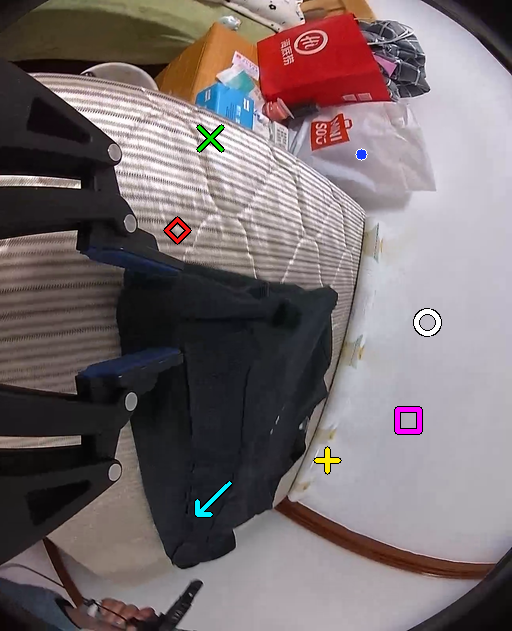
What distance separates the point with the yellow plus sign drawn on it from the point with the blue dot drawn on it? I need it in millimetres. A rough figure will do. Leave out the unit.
791

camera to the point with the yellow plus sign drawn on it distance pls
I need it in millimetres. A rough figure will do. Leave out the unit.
601

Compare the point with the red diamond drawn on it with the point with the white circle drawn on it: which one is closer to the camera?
point with the red diamond drawn on it

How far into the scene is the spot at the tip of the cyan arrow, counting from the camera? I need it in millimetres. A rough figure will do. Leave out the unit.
260

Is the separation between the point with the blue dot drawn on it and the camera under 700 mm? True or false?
True.

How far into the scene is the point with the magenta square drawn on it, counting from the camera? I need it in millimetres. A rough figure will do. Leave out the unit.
447

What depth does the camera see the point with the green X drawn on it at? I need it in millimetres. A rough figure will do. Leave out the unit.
175

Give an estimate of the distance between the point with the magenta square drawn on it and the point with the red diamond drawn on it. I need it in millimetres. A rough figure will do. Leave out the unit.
624

